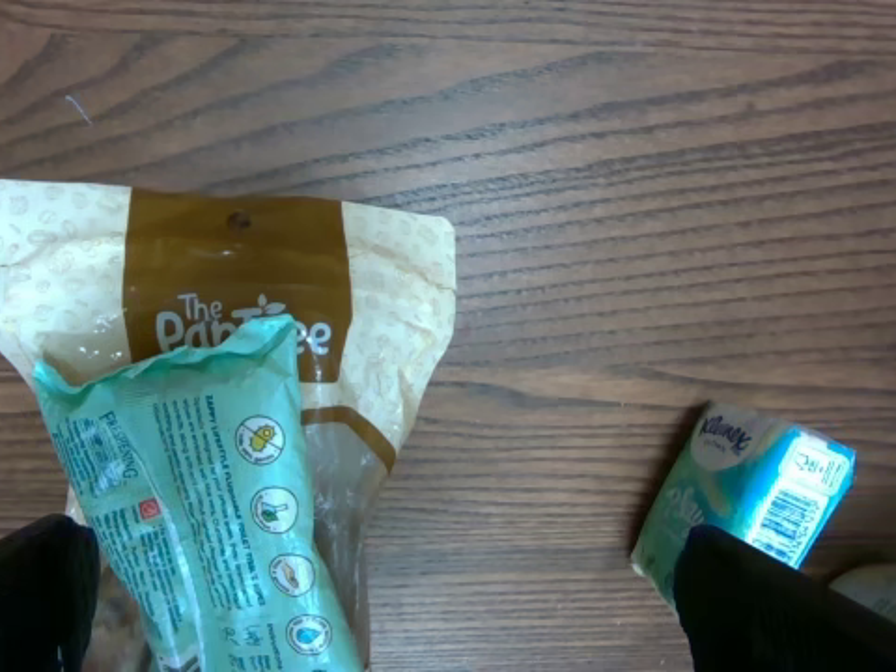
To be level with the green packet at (178,435), the gripper must still advance 0.060 metres.
Seen from the wrist camera, the barcode at (792,516) is offset from the fingertips by 0.131 metres right.
The gap between the jaw tips and the teal pack at (758,482) is about 0.158 metres.
Ignoring sideways offset, the barcode at (792,516) is ahead of the fingertips along the gripper's pointing direction by 0.076 metres.
